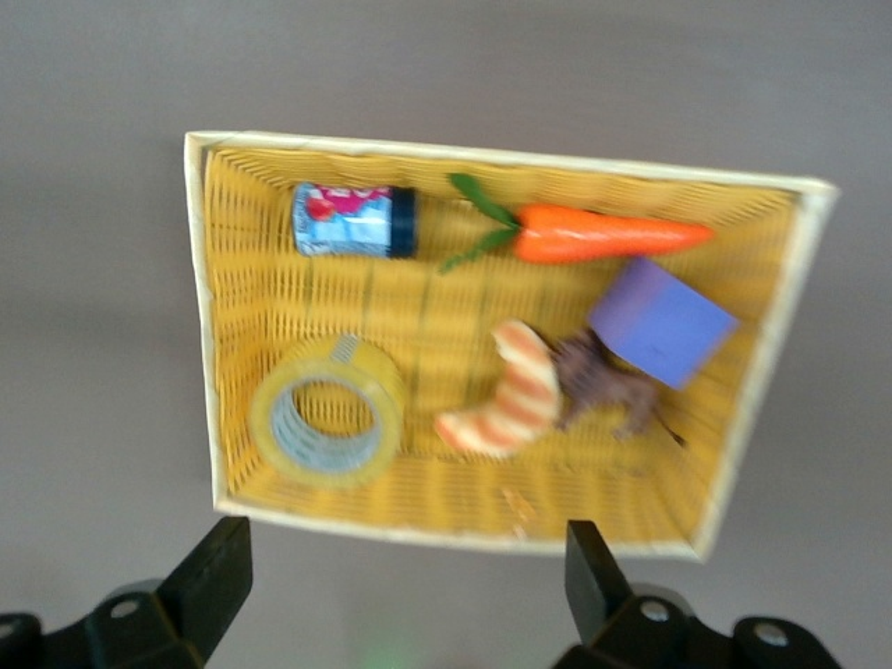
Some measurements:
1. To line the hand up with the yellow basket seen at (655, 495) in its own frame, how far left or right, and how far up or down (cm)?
Go 18.5 cm to the right and 10.5 cm down.
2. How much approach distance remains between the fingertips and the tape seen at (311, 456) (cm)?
Estimated 25.2 cm.
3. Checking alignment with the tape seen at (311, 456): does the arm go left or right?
Confirmed: left.
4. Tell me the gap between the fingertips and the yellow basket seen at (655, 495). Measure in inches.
13.6 in from the fingertips.
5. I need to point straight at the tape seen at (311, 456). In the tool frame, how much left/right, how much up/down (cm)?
In the gripper's frame, pointing the fingers straight at the tape seen at (311, 456) calls for a shift of 9.5 cm to the left and 6.3 cm down.
